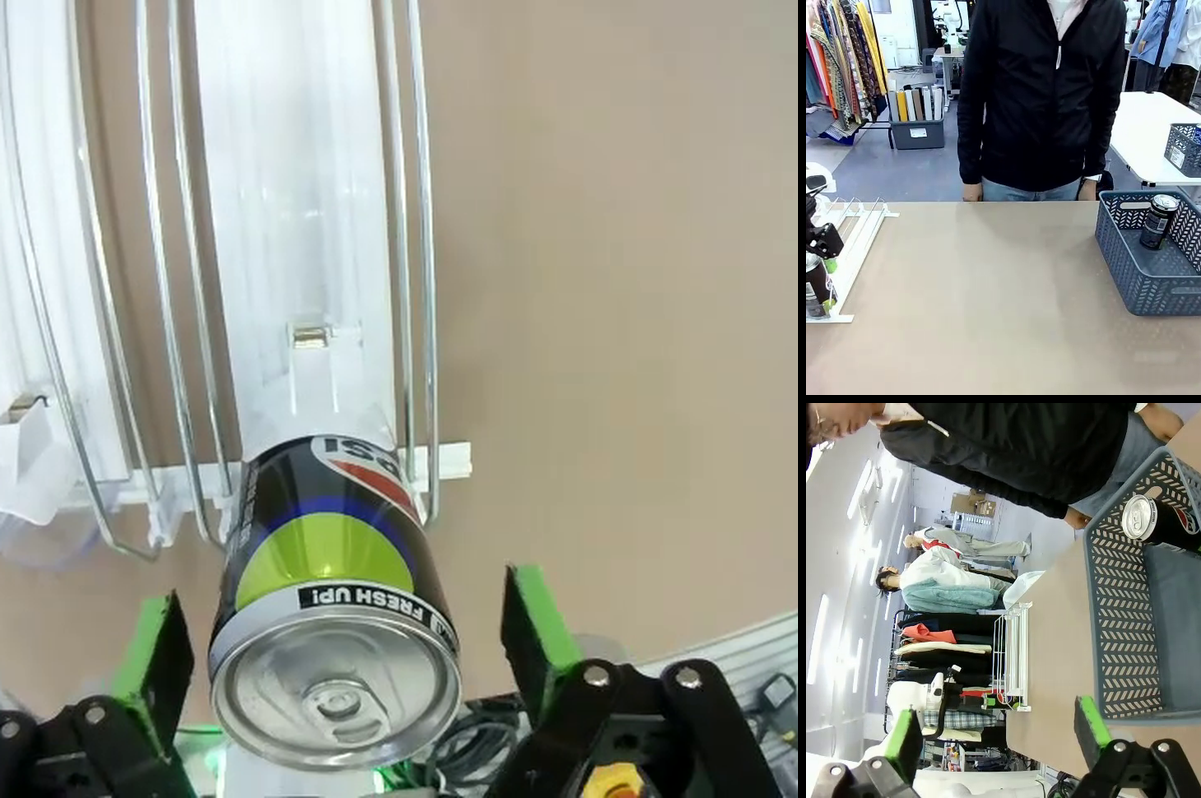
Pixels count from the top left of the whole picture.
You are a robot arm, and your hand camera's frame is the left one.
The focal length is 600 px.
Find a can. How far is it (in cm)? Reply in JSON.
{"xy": [335, 567], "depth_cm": 12.4}
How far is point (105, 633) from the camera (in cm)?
29.9
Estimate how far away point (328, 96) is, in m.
0.20
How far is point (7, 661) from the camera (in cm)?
30.7
